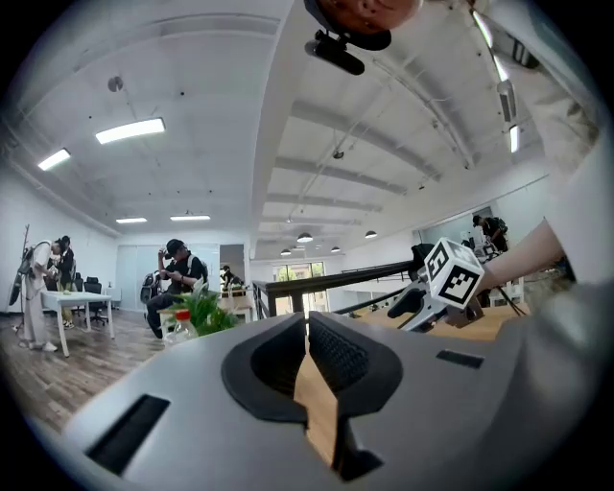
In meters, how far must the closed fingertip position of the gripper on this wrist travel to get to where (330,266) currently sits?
6.707

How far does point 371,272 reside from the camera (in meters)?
0.976

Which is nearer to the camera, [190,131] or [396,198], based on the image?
[190,131]

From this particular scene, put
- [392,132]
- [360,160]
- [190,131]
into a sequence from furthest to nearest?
1. [360,160]
2. [392,132]
3. [190,131]

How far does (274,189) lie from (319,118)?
260.7 centimetres

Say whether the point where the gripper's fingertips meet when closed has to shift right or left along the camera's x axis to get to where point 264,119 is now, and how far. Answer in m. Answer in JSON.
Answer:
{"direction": "left", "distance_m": 0.316}

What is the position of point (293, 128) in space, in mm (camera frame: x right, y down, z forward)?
(-246, -2206, 2352)

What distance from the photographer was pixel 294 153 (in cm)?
304.2

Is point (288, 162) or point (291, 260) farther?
point (291, 260)

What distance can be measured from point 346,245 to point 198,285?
6.927 m

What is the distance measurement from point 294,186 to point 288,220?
148.7 centimetres

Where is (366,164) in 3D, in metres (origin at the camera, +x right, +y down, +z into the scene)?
(1.669, -2.145, 3.516)

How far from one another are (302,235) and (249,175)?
2.343 metres

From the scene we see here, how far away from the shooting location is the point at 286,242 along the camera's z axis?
692.8 cm

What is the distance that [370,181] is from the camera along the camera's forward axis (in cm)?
424.4

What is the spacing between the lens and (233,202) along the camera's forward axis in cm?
448.6

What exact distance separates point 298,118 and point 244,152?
1454mm

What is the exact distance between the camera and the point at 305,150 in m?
2.962

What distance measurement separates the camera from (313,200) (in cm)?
493.4

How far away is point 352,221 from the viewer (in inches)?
258.19

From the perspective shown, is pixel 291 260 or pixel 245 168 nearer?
pixel 245 168

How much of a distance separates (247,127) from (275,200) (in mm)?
2490

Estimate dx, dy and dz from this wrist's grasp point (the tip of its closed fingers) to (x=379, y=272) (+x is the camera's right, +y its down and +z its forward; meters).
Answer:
(0.536, 0.171, 0.883)

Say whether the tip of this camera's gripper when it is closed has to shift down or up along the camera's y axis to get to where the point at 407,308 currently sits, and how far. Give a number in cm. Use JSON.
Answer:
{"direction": "down", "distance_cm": 9.5}

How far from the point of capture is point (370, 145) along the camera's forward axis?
2.843 metres

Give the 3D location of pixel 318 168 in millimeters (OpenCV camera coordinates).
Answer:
(322, -1981, 3596)

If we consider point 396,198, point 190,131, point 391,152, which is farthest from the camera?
point 396,198
